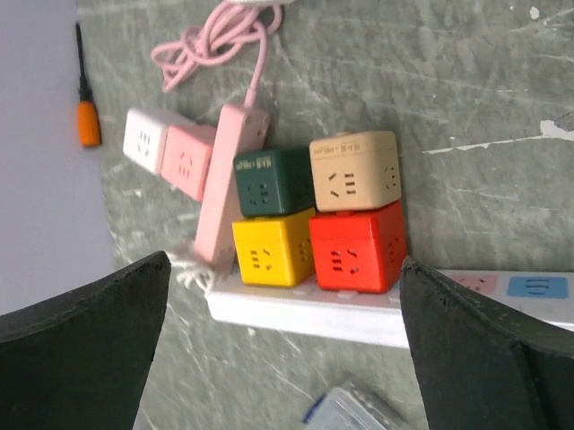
[request] What's the camera's distance to the white power strip at (387, 308) in meters?
[reply] 0.264 metres.
[request] Not the pixel distance, the real one: how far is point (78, 243) from the white power strip at (387, 308) in meters?
[reply] 0.485 metres.
[request] So how far away from us is point (508, 138) in this picture in meters?
[reply] 0.277 metres.
[request] Work out how far point (132, 366) is from the camera's viewpoint. (in meters)
[reply] 0.117 metres.
[request] Compute the depth difference, point (78, 243) minus point (250, 269). (in meters)
[reply] 0.219 metres.
[request] Judging from the image, how far is point (508, 138) from point (250, 269) in meters?
[reply] 0.235 metres.
[request] Say the depth of point (331, 285). (in meters)
[reply] 0.308 metres.
